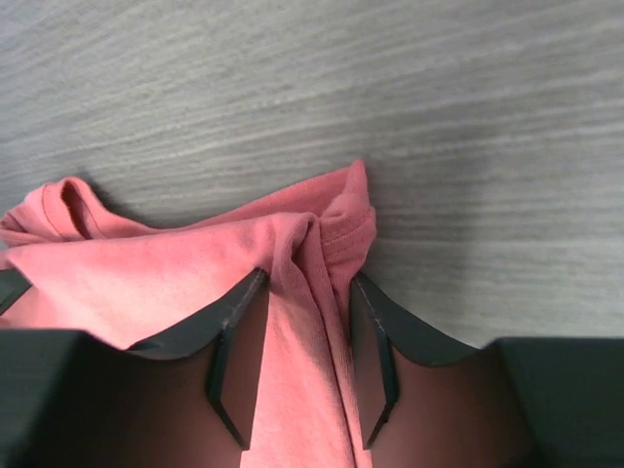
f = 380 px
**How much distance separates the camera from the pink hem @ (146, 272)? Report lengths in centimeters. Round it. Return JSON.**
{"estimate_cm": 18}

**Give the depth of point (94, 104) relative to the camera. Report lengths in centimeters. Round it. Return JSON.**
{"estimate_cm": 20}

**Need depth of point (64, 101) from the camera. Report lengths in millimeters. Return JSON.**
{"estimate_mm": 205}

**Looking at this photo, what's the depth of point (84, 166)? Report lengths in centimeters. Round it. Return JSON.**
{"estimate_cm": 21}

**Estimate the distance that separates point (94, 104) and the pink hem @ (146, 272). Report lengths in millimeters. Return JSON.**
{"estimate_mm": 94}

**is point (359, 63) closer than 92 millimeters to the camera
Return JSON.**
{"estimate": false}

